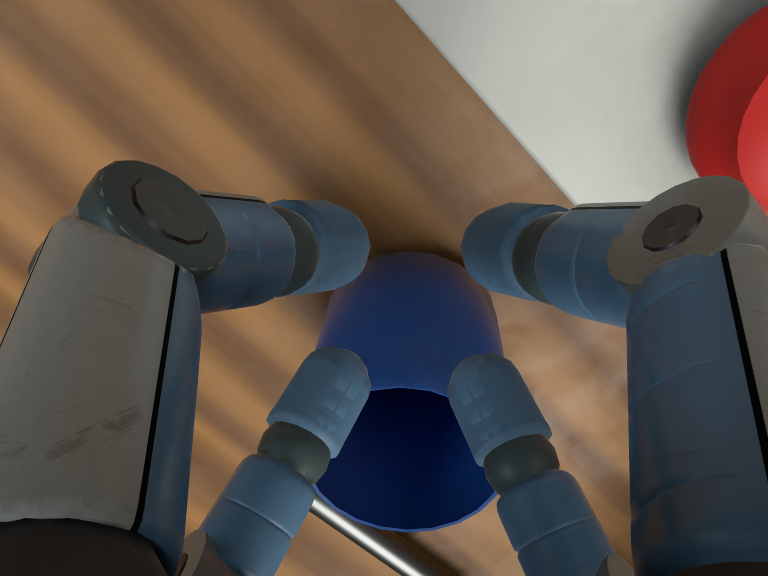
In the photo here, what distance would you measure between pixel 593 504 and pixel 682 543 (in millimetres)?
345

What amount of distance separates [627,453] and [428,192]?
0.20 metres

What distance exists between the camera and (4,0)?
238mm

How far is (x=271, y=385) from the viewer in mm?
331

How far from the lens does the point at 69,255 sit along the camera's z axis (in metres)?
0.07

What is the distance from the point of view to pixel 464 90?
24.4 cm

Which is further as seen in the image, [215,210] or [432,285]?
[432,285]

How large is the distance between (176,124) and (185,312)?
0.21m

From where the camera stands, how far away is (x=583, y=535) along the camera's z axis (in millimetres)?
131

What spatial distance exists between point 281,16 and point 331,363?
15.2 centimetres

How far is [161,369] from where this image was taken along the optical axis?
0.216 ft

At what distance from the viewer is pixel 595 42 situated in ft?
0.59

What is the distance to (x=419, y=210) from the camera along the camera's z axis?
272mm

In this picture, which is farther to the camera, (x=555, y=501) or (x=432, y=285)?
(x=432, y=285)

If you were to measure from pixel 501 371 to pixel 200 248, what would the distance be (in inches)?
3.73

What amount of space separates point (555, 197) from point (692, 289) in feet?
0.66

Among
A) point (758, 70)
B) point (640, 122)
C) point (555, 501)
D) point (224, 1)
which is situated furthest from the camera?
point (224, 1)

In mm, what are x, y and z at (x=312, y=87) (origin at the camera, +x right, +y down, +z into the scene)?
(-30, -85, 247)

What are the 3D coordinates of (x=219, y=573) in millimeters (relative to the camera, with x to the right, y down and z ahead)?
(-36, 62, 127)

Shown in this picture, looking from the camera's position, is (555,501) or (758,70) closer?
(555,501)

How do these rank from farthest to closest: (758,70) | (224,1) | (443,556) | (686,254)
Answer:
(443,556)
(224,1)
(758,70)
(686,254)

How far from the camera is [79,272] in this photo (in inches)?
2.76

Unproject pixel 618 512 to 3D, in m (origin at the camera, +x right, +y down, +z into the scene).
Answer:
(0.146, 0.140, 0.364)
